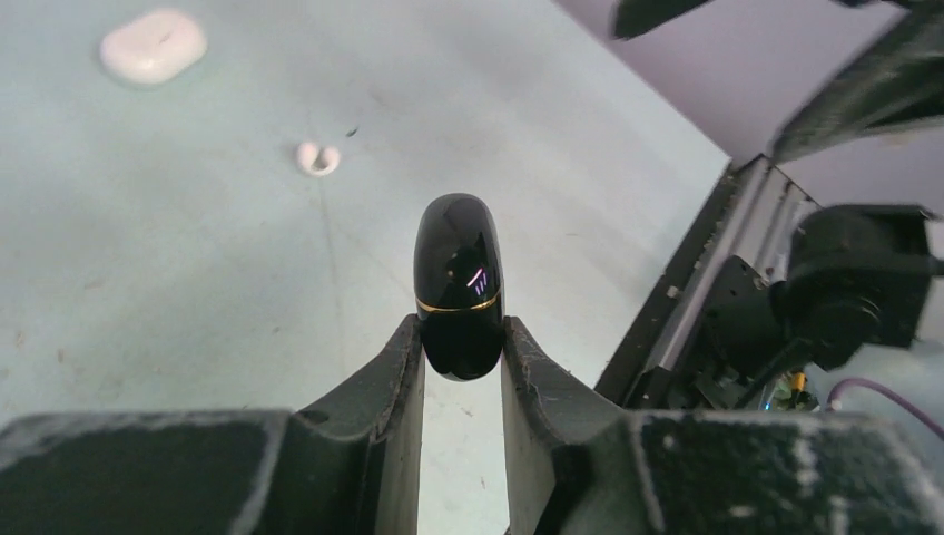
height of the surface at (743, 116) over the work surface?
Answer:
Its height is 1.0 inches.
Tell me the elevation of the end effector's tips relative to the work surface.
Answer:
I'd estimate 5.5 inches.
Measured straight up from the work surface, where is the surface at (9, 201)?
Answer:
It's 0.0 inches up.
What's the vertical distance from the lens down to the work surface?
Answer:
The camera is at 10.5 inches.
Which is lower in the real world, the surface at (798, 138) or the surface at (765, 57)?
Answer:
The surface at (765, 57) is lower.
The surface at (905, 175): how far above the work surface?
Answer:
It's 3.4 inches up.
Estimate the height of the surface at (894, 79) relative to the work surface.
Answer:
It's 9.3 inches up.
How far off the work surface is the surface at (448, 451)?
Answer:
Its height is 0.0 inches.
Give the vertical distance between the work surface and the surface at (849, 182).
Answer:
It's 1.9 inches up.
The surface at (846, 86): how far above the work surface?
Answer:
Its height is 9.1 inches.
